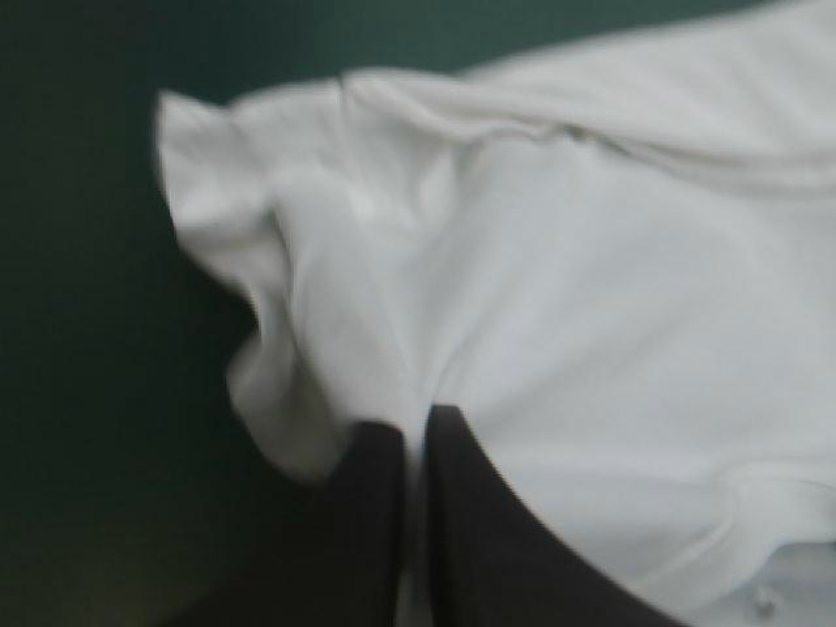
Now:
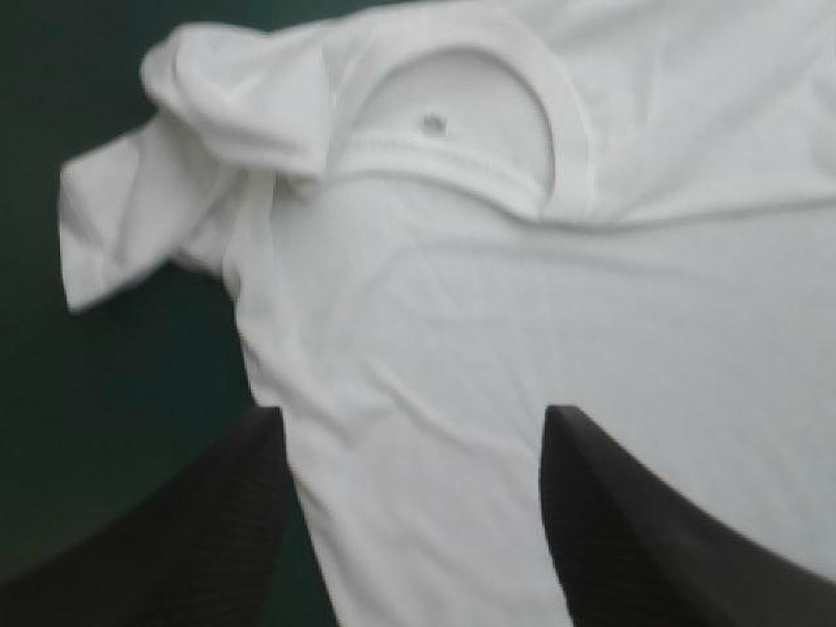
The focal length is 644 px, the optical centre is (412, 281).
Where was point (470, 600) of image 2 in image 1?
out of view
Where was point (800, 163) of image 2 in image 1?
out of view
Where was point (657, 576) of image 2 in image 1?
on the gripper
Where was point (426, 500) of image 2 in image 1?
hidden
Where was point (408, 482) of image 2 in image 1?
hidden
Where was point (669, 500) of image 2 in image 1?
on the gripper
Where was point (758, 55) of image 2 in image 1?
out of view
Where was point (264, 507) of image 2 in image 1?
on the gripper
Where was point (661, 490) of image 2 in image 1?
on the gripper
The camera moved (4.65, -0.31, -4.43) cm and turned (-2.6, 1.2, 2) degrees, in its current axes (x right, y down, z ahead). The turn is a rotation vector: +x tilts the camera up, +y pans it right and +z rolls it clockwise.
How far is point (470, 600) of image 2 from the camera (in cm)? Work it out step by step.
In image 1: out of view, so can't triangulate
Depth ≈ 31.8 cm
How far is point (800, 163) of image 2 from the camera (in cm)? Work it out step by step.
In image 1: out of view, so can't triangulate
Depth ≈ 36.7 cm
